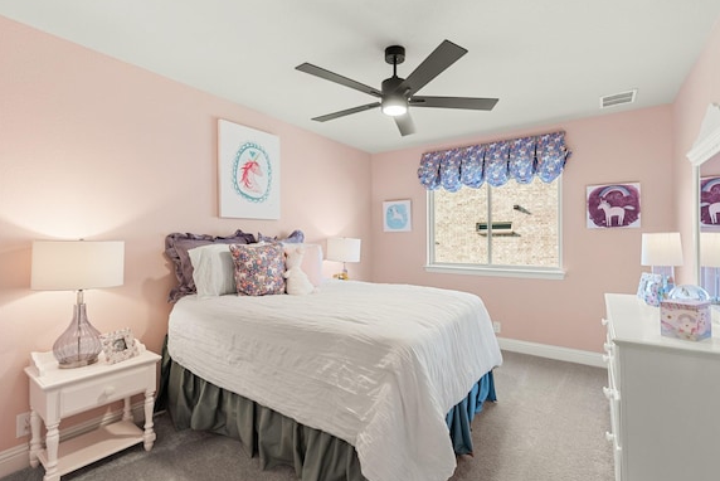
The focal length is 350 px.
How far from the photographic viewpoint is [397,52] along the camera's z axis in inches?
88.5

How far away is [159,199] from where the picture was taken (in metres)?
2.67

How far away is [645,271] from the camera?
3275 mm

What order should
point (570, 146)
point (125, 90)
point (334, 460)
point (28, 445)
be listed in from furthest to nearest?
point (570, 146)
point (125, 90)
point (28, 445)
point (334, 460)

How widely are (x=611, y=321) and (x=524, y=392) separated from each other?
1323mm

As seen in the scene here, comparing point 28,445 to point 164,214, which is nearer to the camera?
point 28,445

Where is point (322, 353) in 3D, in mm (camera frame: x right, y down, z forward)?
(-183, 555, 1713)

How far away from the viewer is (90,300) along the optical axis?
2260mm

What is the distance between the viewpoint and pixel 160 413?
2520mm

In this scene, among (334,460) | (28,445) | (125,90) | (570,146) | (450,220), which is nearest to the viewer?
(334,460)

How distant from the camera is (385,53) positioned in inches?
89.6

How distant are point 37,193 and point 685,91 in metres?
4.53

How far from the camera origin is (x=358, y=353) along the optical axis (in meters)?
1.62

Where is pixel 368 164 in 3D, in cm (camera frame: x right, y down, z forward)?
(11, -106, 498)

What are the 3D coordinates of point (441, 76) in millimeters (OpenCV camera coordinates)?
(598, -1208, 2648)

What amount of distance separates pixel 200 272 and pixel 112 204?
0.73 metres

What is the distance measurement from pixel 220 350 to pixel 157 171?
1476 millimetres

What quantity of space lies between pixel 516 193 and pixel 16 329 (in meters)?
4.39

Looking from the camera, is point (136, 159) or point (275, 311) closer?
point (275, 311)

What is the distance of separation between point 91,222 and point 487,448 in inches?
113

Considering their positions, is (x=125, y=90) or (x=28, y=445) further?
(x=125, y=90)

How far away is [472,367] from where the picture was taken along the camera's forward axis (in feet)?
6.96

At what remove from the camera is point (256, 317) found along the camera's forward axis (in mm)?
2048
